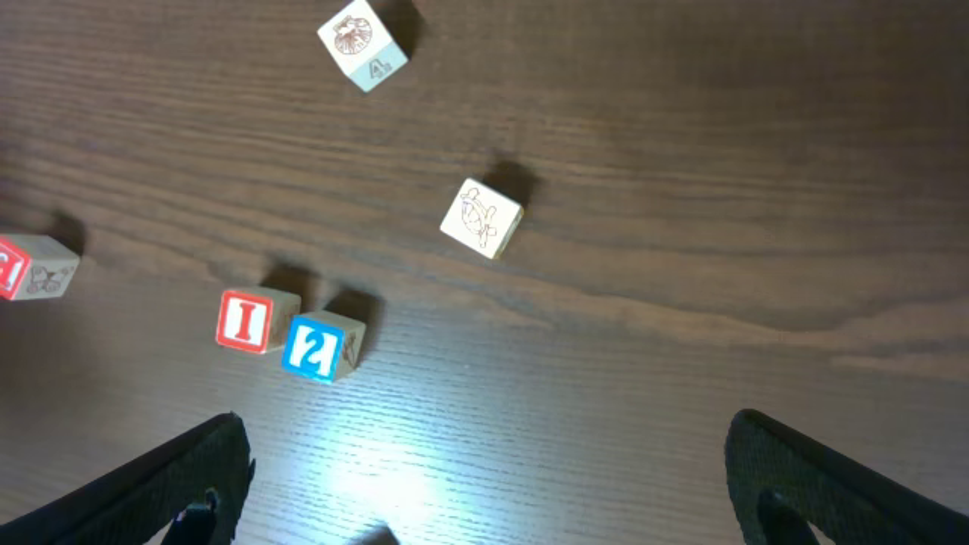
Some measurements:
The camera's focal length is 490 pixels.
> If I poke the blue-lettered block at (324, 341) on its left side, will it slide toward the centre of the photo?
yes
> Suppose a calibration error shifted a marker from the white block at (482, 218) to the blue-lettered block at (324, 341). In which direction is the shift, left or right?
left
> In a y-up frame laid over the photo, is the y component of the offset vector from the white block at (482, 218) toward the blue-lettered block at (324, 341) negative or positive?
negative
